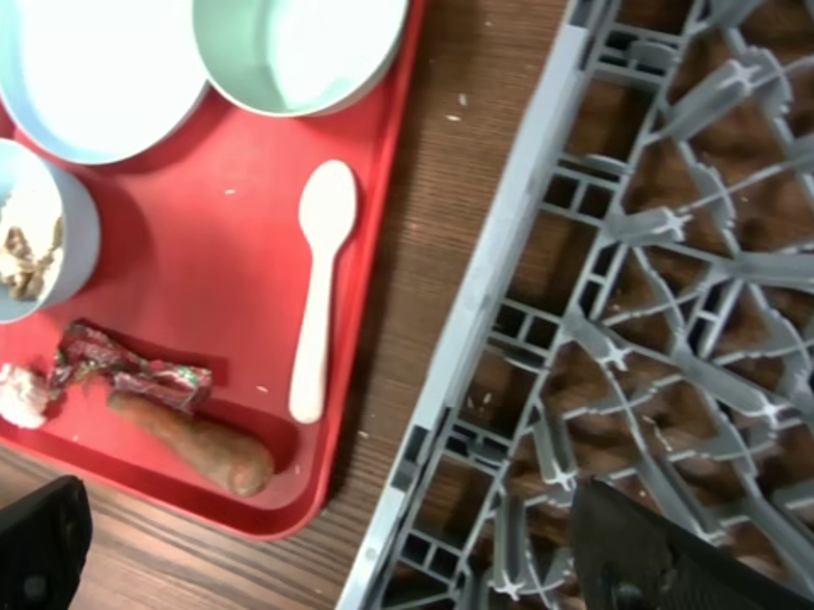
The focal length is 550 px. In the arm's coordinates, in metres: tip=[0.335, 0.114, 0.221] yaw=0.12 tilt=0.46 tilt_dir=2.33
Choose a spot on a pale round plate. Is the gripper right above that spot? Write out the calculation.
Pale round plate: at (99, 70)
Where the gripper would land: (424, 371)
Offset right in the image ≈ -0.234 m
Offset up in the image ≈ 0.176 m
Image right, in the arm's axes = (cos(yaw), sin(yaw)) = (cos(0.12), sin(0.12)) = (0.993, 0.120)
Image up, in the arm's axes = (-sin(yaw), cos(yaw)) = (-0.120, 0.993)
Move = offset right × image right + offset up × image up = -0.234 × (0.993, 0.120) + 0.176 × (-0.120, 0.993) = (-0.253, 0.147) m
Target = tip + move = (0.335, 0.114) + (-0.253, 0.147) = (0.082, 0.261) m
Length of the move = √((-0.253)² + 0.147²) = 0.293 m
Lined up (within 0.02 m)? 0.293 ≥ 0.02, so no
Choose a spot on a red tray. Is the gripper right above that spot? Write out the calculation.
Red tray: at (192, 293)
Where the gripper would land: (424, 371)
Offset right in the image ≈ -0.165 m
Offset up in the image ≈ 0.025 m
Image right, in the arm's axes = (cos(yaw), sin(yaw)) = (cos(0.12), sin(0.12)) = (0.993, 0.120)
Image up, in the arm's axes = (-sin(yaw), cos(yaw)) = (-0.120, 0.993)
Move = offset right × image right + offset up × image up = -0.165 × (0.993, 0.120) + 0.025 × (-0.120, 0.993) = (-0.167, 0.005) m
Target = tip + move = (0.335, 0.114) + (-0.167, 0.005) = (0.168, 0.119) m
Length of the move = √((-0.167)² + 0.005²) = 0.167 m
Lined up (within 0.02 m)? 0.167 ≥ 0.02, so no
